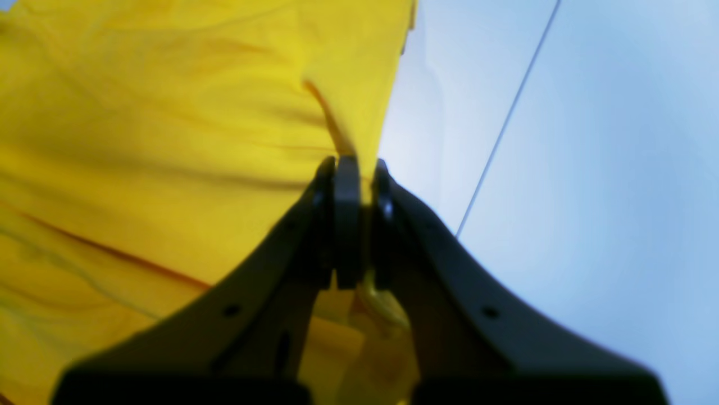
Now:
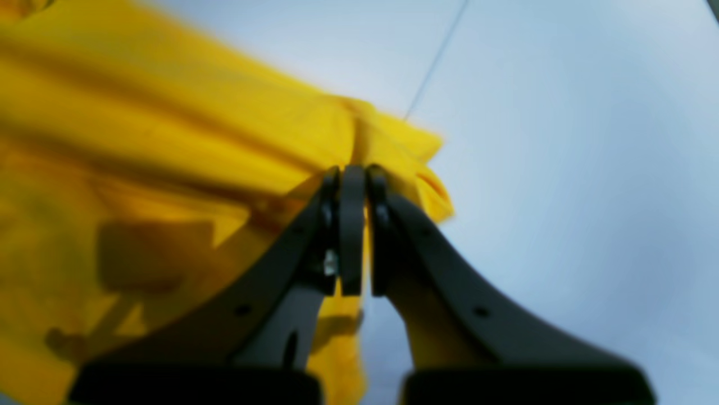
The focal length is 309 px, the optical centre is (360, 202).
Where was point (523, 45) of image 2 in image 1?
[623, 167]
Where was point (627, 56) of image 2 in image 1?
out of view
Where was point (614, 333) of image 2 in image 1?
out of view
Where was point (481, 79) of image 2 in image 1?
[554, 235]
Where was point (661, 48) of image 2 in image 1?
out of view
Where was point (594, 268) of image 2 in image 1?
out of view
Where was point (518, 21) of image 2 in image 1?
[608, 136]
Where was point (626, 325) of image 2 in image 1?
out of view
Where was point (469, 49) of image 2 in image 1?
[527, 199]
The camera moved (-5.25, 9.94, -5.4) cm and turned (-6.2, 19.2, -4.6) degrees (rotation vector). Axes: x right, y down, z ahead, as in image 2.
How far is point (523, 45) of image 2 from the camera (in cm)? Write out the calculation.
Match in image 1: (623, 167)
Lens distortion: small
Corrected for the turn = (623, 167) rotated by (6.2, -19.2, 4.6) degrees = (485, 156)
Shift in y = 156 - 45 = 111 px
Pixels from centre = 156 - 202 = -46 px
Depth = (focal length * move down - pixels from centre * move ahead) / shift = (309 * 9.94 - (-46) * (-5.4)) / 111 = (3071.46 - 248.4) / 111 = 2823.06 / 111 = 25.4 cm
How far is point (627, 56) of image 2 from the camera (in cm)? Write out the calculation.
Match in image 1: out of view, so can't triangulate
Estimated depth ≈ 29.8 cm
